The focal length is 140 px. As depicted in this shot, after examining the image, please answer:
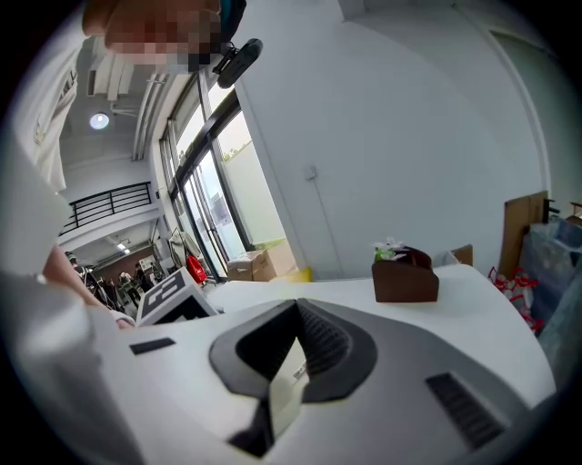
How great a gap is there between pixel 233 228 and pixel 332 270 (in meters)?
1.61

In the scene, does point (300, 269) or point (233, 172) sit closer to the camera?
point (300, 269)

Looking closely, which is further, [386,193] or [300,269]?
[300,269]

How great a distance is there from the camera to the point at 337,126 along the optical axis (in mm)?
727

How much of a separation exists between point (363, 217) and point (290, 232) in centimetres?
56.6

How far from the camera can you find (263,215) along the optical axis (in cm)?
166.1

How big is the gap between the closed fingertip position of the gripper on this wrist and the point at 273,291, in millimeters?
494

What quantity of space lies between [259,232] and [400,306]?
1709 mm

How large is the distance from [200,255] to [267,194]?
231.3cm

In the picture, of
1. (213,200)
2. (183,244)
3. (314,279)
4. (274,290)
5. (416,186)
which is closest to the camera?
(274,290)

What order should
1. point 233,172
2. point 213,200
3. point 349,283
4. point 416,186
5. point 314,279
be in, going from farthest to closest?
point 213,200 > point 233,172 > point 314,279 > point 416,186 > point 349,283

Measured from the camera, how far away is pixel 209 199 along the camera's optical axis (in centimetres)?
209.9

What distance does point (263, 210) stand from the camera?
163.4 cm

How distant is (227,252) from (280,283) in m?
2.07

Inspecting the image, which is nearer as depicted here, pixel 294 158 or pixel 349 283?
pixel 349 283

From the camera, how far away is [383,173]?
699 millimetres

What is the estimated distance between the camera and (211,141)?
1604mm

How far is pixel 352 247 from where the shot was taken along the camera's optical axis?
92.8 cm

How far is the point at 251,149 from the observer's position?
1.44 meters

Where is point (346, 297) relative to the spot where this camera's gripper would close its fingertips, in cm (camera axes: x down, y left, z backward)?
(14.7, -15.9, -26.5)

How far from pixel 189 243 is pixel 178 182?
1.38 meters

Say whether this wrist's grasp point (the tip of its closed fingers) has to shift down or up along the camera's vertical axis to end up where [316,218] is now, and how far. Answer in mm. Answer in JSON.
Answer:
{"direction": "up", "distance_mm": 143}

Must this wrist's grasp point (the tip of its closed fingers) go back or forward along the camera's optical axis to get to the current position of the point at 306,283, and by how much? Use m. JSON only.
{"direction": "forward", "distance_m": 0.423}

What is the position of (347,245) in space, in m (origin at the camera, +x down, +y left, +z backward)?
(0.107, -0.376, -0.938)

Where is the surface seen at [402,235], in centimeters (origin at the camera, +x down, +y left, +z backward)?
(3.2, -68.2, -74.2)

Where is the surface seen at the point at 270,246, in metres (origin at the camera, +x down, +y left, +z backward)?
(0.211, 0.324, -1.782)

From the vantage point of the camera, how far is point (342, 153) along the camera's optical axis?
77.2 cm
